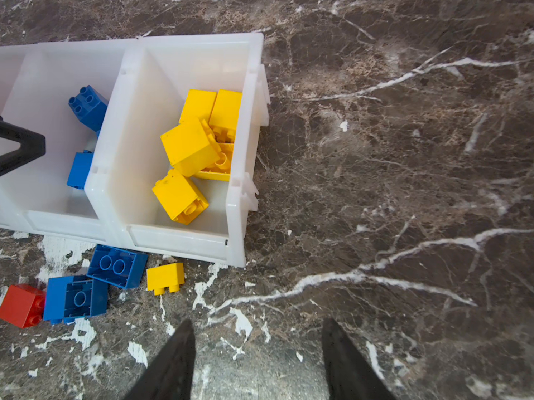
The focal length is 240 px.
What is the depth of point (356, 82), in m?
0.262
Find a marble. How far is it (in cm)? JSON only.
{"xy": [424, 228], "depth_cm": 21.6}
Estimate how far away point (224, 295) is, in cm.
23.3
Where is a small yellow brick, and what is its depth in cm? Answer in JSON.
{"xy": [178, 194], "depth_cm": 22.9}
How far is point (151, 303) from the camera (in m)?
0.244
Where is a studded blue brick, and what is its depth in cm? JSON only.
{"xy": [116, 266], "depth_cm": 23.9}
